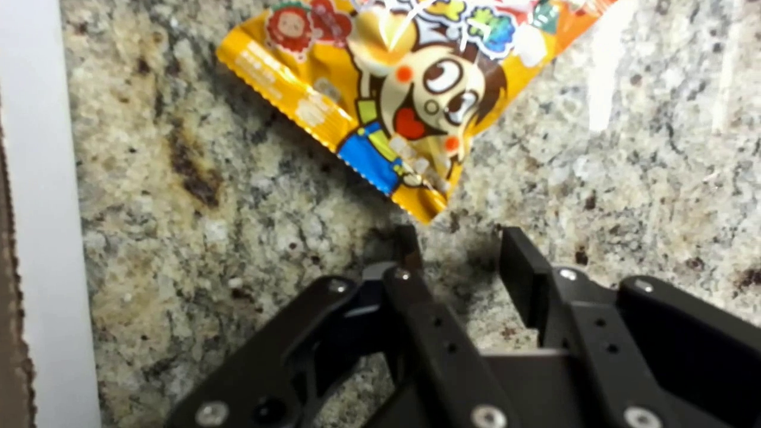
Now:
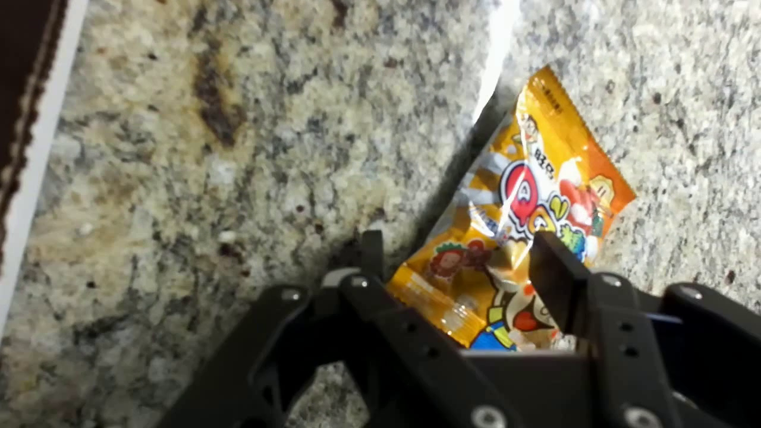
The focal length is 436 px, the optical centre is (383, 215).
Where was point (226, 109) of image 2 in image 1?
[203, 176]
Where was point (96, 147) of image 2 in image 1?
[115, 234]
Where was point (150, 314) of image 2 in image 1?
[192, 353]
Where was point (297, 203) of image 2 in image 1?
[289, 241]
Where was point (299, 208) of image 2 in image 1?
[292, 245]
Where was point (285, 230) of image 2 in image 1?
[284, 268]
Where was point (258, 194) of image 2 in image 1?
[251, 242]
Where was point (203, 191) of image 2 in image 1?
[204, 249]
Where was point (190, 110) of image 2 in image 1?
[175, 185]
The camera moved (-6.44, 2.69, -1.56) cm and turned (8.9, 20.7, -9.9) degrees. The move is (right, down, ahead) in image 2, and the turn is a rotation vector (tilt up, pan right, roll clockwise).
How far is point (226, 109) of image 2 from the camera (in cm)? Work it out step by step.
Same point in image 1: (203, 176)
Lens distortion: small
Corrected for the turn = (203, 176) rotated by (-8.9, -20.7, 9.9) degrees = (-15, 189)
Parallax in x = -15 - 226 = -241 px
Pixels from centre = -15 - 383 = -398 px
Depth = (focal length × move right - pixels from centre × move ahead) / parallax = (436 × (-6.44) - (-398) × (-1.56)) / (-241) = (-2807.84 - 620.88) / (-241) = -3428.72 / (-241) = 14.2 cm
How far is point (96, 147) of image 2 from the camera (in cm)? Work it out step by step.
Same point in image 1: (115, 234)
Lens distortion: small
Corrected for the turn = (115, 234) rotated by (-8.9, -20.7, 9.9) degrees = (-193, 241)
Parallax in x = -193 - 96 = -289 px
Pixels from centre = -193 - 383 = -576 px
Depth = (focal length × move right - pixels from centre × move ahead) / parallax = (436 × (-6.44) - (-576) × (-1.56)) / (-289) = (-2807.84 - 898.56) / (-289) = -3706.4 / (-289) = 12.8 cm
